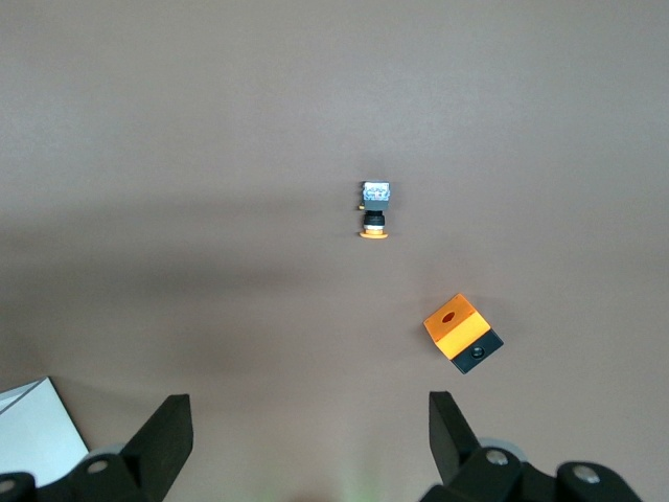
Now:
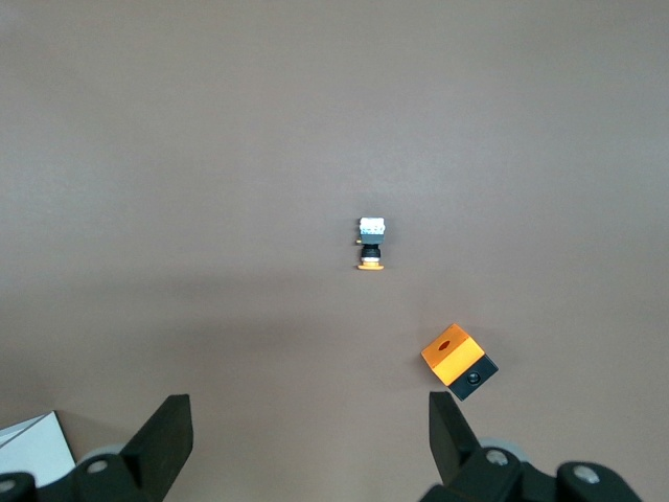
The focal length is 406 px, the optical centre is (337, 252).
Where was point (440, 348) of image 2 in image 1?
[444, 320]
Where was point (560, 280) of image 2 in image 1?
[574, 250]
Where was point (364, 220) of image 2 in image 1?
[367, 184]
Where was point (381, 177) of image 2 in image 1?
[387, 135]
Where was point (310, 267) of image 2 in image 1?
[309, 233]
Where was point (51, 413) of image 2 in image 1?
[46, 379]
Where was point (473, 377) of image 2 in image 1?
[476, 350]
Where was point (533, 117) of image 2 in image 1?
[562, 68]
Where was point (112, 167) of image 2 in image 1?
[87, 122]
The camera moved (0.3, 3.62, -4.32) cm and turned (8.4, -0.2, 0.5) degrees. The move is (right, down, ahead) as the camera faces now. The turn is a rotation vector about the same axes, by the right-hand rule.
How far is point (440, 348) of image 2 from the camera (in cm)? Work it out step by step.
Same point in image 1: (444, 320)
Lens distortion: small
Without the rotation = (444, 320) rotated by (-8.4, 0.2, -0.5) degrees = (450, 382)
Parallax in y = 382 - 348 = 34 px
Pixels from centre = 382 - 252 = 130 px
Depth = (focal length * move down - pixels from centre * move ahead) / parallax = (406 * 3.62 - 130 * (-4.32)) / 34 = (1469.72 - (-561.6)) / 34 = 2031.32 / 34 = 59.7 cm
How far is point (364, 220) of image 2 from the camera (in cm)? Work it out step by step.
Same point in image 1: (367, 184)
Lens distortion: small
Without the rotation = (367, 184) rotated by (-8.4, 0.2, -0.5) degrees = (368, 244)
Parallax in y = 244 - 220 = 24 px
Pixels from centre = 244 - 252 = -8 px
Depth = (focal length * move down - pixels from centre * move ahead) / parallax = (406 * 3.62 - (-8) * (-4.32)) / 24 = (1469.72 - 34.56) / 24 = 1435.16 / 24 = 59.8 cm
